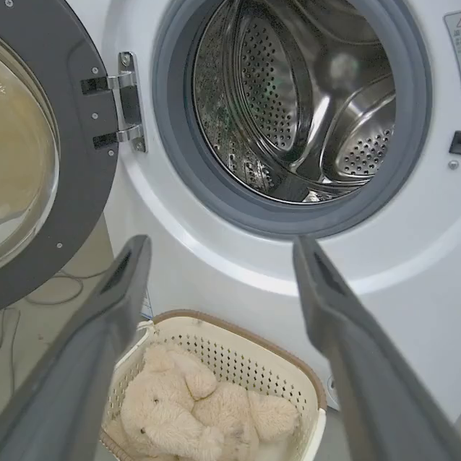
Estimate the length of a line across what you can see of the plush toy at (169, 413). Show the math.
Physical span ~ 15.2 cm
Edges: (125, 389), (223, 442)
Apparent span = sqrt((223 - 125)**2 + (442 - 389)**2) = 111 px
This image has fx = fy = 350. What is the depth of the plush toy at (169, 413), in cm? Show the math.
Depth = focal length * physical span / apparent span = 350 * 15.2 / 111 = 47.9 cm
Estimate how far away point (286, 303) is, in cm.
50.6
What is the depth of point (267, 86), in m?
0.783
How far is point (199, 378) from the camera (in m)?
0.506
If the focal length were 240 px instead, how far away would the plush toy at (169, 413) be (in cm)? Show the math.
Depth = focal length * physical span / apparent span = 240 * 15.2 / 111 = 32.9 cm
